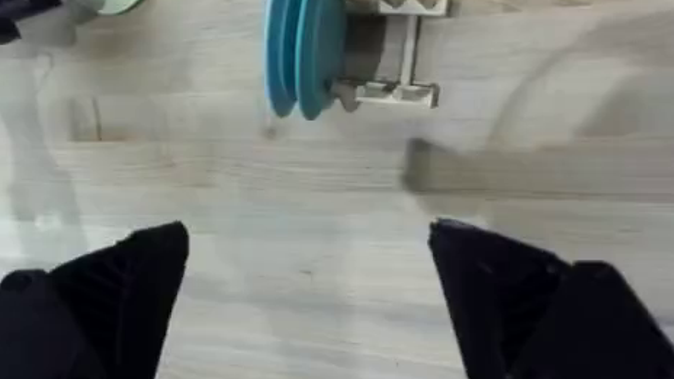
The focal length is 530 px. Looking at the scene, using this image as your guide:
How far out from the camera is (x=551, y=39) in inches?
15.27

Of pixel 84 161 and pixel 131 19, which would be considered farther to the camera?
pixel 84 161

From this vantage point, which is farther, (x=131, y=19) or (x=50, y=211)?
(x=50, y=211)

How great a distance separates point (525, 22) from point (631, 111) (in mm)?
95

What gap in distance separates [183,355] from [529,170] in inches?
15.02

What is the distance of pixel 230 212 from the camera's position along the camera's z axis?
0.499 m

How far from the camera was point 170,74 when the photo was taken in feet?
1.643

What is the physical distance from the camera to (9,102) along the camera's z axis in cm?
57.8

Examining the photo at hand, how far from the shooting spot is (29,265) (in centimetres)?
60.2

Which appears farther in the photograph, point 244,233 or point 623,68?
point 244,233

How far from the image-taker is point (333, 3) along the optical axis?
0.358 m

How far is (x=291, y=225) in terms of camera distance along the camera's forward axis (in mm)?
479

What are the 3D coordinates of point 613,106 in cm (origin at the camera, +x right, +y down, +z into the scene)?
(19.1, -5.7, 38.1)

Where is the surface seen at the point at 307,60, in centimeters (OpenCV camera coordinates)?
(-1.9, -8.1, 33.3)

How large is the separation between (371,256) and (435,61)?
0.167 meters

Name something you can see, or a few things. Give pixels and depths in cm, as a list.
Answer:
- dish rack (394,48): 42.6 cm

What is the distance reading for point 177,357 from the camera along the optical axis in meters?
0.545

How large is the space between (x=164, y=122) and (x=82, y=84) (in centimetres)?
11.0
